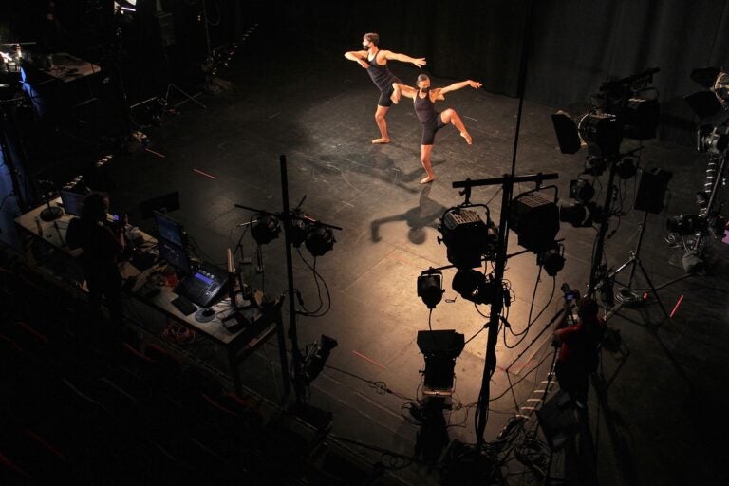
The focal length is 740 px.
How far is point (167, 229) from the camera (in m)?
6.18
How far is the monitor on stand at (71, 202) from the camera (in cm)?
696.5
